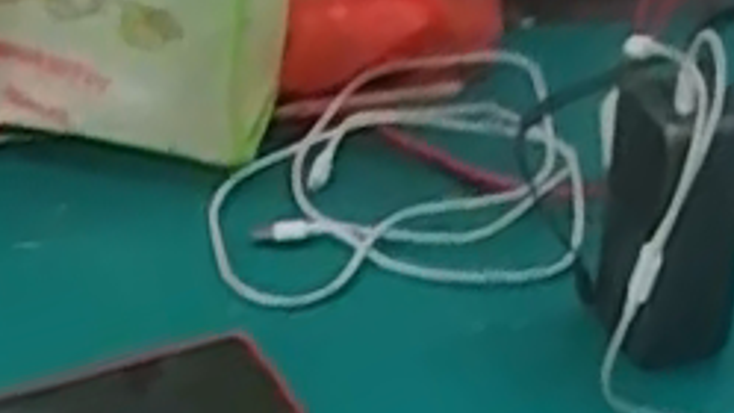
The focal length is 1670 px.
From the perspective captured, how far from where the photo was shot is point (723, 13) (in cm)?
112.5

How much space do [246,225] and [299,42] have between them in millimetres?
138

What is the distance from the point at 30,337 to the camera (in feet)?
2.629

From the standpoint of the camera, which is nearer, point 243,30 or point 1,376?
point 1,376

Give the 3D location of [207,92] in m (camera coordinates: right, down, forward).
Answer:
(-0.084, -0.060, 0.891)

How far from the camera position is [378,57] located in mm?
973

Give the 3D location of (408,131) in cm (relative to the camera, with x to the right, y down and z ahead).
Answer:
(2.4, -4.3, 96.3)

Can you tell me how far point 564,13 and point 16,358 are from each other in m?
0.500

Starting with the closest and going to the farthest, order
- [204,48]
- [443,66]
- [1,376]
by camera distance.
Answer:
[1,376], [204,48], [443,66]

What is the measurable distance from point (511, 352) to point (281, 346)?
0.111 meters

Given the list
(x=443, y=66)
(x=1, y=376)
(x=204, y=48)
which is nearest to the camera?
(x=1, y=376)

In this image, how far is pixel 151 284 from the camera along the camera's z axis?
0.837m

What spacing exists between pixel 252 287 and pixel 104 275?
8.3 cm

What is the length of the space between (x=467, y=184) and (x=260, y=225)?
0.120 meters

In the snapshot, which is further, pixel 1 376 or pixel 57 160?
pixel 57 160

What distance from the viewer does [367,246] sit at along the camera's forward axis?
2.854 ft

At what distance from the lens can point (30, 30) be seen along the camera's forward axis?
918 mm

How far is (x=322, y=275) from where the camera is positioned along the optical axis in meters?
0.853

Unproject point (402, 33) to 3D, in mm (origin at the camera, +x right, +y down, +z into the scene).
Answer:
(20, -98, 958)

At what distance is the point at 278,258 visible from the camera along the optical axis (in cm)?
86.1

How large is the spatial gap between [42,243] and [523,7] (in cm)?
37.9

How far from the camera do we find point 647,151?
2.439 ft
